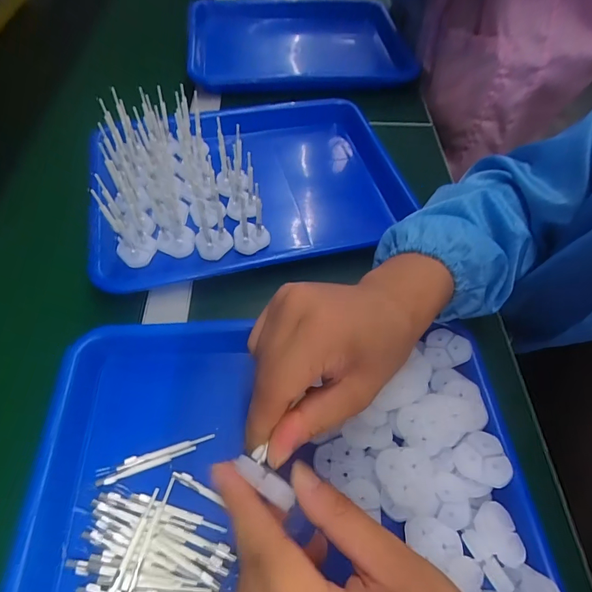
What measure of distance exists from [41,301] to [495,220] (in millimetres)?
728

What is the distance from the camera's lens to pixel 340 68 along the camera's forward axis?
748 millimetres

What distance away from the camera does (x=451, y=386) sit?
29.6cm

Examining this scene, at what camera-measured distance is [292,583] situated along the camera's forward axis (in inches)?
6.39

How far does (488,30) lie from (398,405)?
0.463m

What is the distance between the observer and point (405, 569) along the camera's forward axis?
0.180 meters

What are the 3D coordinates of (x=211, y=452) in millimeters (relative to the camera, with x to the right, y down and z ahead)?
(-63, 117, 290)

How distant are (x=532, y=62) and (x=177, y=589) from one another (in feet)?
2.145

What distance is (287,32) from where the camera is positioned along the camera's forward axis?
68.3 cm

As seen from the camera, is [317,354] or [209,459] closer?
[317,354]

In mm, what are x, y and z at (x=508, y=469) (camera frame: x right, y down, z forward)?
(145, 118, 265)

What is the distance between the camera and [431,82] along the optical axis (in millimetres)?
552

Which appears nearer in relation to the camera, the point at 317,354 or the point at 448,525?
the point at 317,354

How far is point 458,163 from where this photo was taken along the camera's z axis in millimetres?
591

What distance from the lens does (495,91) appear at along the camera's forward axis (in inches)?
19.73

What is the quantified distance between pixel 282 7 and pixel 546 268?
0.622 meters

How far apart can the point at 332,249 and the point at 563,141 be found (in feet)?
0.687

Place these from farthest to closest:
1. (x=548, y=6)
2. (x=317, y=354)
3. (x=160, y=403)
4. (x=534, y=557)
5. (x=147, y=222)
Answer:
1. (x=548, y=6)
2. (x=147, y=222)
3. (x=160, y=403)
4. (x=534, y=557)
5. (x=317, y=354)

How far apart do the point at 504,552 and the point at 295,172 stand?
0.410m

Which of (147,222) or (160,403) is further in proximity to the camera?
(147,222)

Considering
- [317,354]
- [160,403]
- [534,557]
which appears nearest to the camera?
[317,354]

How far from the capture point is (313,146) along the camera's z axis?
50.4 centimetres

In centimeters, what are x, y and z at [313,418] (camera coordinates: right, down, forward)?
(1.0, 6.8, 21.4)
